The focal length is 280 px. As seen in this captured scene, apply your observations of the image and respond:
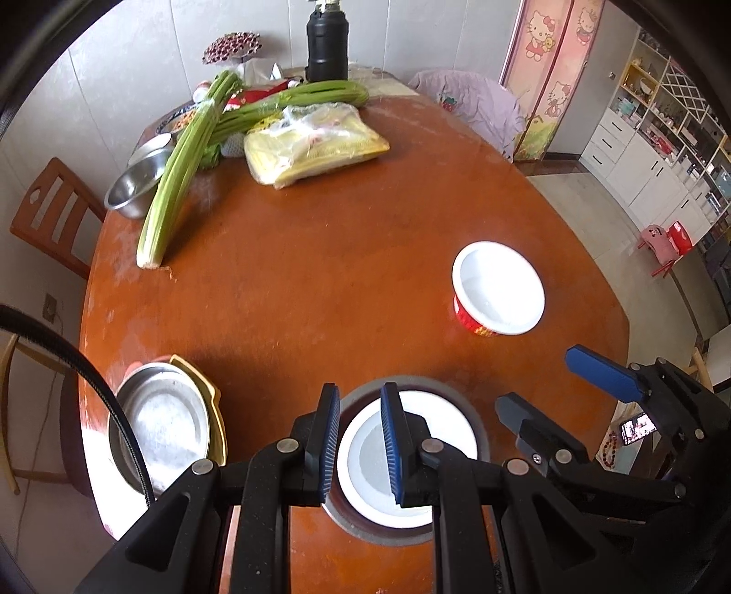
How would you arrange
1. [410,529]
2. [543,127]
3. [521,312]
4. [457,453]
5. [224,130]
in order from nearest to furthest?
[457,453], [410,529], [521,312], [224,130], [543,127]

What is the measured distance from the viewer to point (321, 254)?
0.33 m

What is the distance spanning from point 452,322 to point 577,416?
0.657ft

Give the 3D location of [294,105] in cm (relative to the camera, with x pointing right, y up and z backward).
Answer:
(-12.9, 40.5, -40.7)

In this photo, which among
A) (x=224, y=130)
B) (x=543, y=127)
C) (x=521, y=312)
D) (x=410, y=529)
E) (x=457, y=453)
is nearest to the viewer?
(x=457, y=453)

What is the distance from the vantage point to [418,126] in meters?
0.48

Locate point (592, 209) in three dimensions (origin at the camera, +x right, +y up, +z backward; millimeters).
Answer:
(1904, 915, -1607)

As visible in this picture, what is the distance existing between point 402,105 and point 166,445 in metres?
0.78

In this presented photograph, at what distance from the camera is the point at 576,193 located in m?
1.66

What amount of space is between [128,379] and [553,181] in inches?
102.76

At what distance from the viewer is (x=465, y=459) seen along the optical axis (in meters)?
0.07

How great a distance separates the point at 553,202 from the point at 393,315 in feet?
6.61

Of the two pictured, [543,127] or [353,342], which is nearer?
[353,342]

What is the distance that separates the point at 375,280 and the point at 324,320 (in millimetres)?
74

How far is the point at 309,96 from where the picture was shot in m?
0.41

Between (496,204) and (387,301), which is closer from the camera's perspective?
(387,301)

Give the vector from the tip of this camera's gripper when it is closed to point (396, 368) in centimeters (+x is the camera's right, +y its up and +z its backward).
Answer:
(3.4, -1.3, -14.2)

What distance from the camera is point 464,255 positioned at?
0.880ft

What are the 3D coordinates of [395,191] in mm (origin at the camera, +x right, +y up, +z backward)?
(48, 188, -382)

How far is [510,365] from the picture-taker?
0.28m

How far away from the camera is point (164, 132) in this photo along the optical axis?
0.44 metres

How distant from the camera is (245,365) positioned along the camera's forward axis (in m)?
0.27

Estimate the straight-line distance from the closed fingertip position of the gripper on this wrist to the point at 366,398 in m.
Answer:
0.09

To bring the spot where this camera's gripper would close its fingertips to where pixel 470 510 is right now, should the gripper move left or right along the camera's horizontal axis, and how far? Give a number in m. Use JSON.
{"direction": "right", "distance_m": 0.025}

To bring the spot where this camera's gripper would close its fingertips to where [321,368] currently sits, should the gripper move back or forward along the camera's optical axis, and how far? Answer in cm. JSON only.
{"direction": "forward", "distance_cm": 14.0}

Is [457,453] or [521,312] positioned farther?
[521,312]

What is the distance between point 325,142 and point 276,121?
11.8cm
